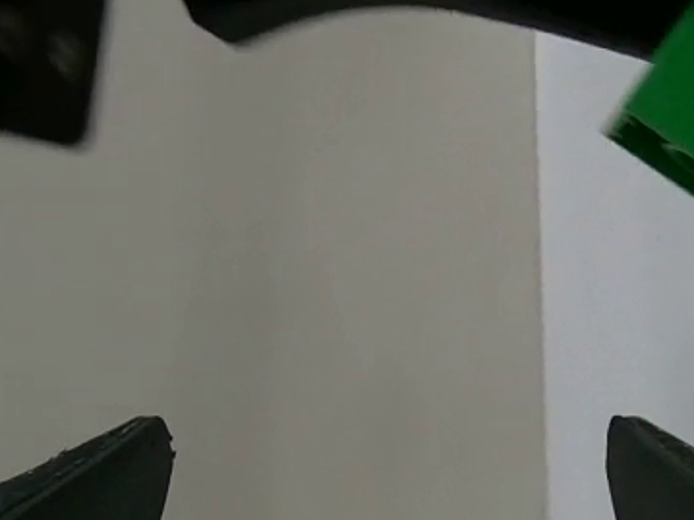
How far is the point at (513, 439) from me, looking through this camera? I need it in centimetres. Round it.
59 cm

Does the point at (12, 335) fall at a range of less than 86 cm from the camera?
Yes

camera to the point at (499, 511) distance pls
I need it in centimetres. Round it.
57 cm

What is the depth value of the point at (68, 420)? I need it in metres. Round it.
0.52 m

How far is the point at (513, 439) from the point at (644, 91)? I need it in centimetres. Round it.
52 cm

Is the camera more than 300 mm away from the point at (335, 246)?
Yes

